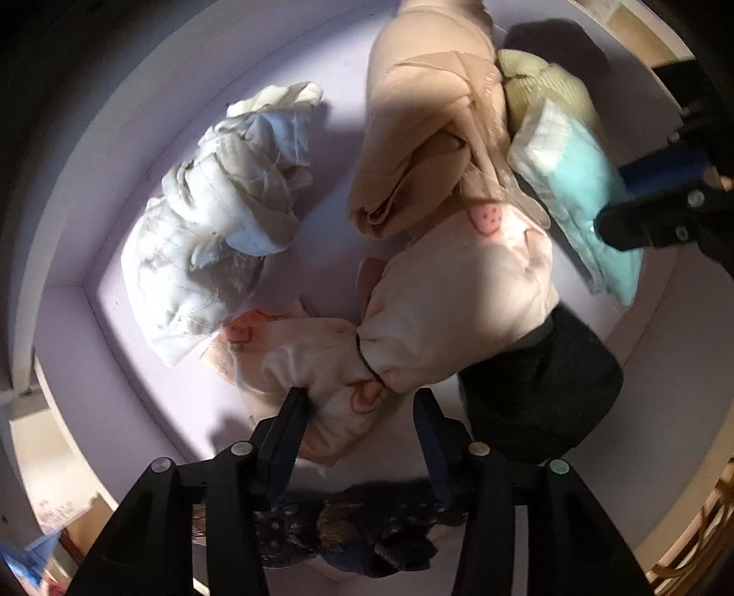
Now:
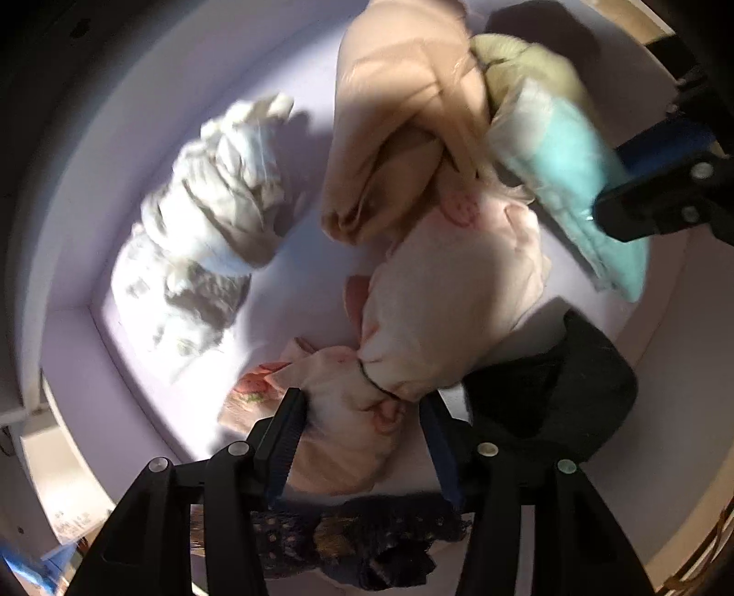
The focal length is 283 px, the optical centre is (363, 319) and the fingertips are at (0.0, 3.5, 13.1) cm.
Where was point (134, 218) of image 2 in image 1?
[142, 197]
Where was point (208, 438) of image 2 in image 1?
[205, 424]
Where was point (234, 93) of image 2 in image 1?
[254, 77]
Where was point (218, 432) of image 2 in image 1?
[217, 417]
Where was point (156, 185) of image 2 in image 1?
[170, 163]
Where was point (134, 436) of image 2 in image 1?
[125, 423]
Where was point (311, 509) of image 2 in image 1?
[313, 495]
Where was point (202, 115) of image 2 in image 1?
[221, 96]
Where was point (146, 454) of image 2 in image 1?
[137, 441]
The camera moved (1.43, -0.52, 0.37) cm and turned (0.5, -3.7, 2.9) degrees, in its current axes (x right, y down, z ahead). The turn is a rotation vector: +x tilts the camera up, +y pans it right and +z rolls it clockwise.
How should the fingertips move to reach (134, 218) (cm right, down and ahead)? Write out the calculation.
In image 1: (142, 197)
Lens distortion: large, but it mostly cancels out here
With the camera's turn undone = (142, 197) rotated by (-0.5, 3.7, -2.9) degrees = (165, 216)
Disparity in x = 165 - 134 = 31 px
Pixels from centre = 165 - 363 = -198 px
Depth = (focal length × move right - pixels from centre × move ahead) / disparity = (283 × 1.43 - (-198) × 0.37) / 31 = (404.69 - (-73.26)) / 31 = 477.95 / 31 = 15.4 cm
Right of the camera ≈ -17.7 cm
Down from the camera ≈ -7.7 cm
From the fingertips = (right, down, depth) - fingertips = (-17.7, -7.7, 15.4) - (0.0, 3.5, 13.1) = (-17.7, -11.2, 2.3) cm
Between the fingers? no
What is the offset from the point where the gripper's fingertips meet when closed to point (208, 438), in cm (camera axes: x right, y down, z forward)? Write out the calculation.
In image 1: (205, 424)
Lens distortion: too large to triangulate
Estimated depth ≈ 14.8 cm
Right of the camera ≈ -9.8 cm
Down from the camera ≈ 7.6 cm
From the fingertips = (right, down, depth) - fingertips = (-9.8, 7.6, 14.8) - (0.0, 3.5, 13.1) = (-9.8, 4.1, 1.7) cm
Between the fingers? no
